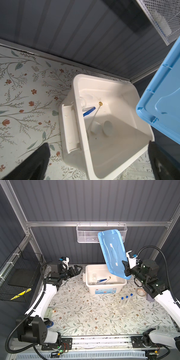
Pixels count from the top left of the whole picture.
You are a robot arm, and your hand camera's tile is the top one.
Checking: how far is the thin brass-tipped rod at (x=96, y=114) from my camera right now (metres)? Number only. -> 0.475
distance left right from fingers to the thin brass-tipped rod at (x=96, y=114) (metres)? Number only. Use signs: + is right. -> -0.009
